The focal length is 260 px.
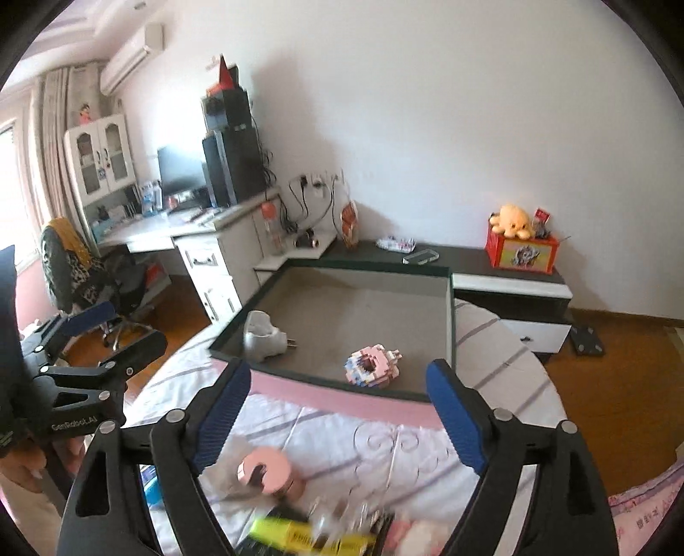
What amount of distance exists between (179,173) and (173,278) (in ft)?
4.011

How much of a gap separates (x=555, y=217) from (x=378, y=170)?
3.104ft

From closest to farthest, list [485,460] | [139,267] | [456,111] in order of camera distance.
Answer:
[485,460]
[456,111]
[139,267]

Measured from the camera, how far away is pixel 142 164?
5.072 ft

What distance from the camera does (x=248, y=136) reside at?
107.7cm

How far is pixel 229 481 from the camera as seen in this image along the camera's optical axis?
0.199 meters

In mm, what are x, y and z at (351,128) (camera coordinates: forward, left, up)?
(1071, -69, 773)

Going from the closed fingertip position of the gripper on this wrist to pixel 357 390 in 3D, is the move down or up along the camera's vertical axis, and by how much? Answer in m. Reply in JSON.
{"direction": "down", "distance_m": 0.052}

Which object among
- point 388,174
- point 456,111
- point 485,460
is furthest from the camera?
point 388,174

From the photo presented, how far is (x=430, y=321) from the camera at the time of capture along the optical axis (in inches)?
14.18

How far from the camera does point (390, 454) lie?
21.6 centimetres

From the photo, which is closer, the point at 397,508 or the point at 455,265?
the point at 397,508

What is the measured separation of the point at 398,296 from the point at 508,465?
376 millimetres

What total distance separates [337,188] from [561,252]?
1.268 m

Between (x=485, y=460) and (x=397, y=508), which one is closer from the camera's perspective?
(x=485, y=460)

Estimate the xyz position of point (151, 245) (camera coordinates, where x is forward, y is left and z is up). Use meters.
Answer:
(1.134, 0.985, 0.252)

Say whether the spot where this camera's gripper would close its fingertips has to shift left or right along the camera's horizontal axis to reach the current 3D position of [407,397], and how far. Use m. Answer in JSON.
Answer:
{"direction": "right", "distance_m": 0.061}

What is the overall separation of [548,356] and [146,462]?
1.450 meters

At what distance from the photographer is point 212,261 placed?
41.64 inches

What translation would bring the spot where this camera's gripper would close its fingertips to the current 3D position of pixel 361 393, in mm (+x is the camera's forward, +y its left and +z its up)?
(99, -22, -55)

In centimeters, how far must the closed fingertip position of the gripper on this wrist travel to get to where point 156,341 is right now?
11.8

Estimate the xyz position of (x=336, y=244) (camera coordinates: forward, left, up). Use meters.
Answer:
(1.363, 0.000, 0.254)

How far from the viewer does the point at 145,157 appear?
1.504 metres

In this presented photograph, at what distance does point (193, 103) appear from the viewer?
1.172 metres

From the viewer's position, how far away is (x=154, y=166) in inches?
60.13

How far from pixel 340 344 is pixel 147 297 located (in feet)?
7.488

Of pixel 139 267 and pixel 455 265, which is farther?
pixel 139 267
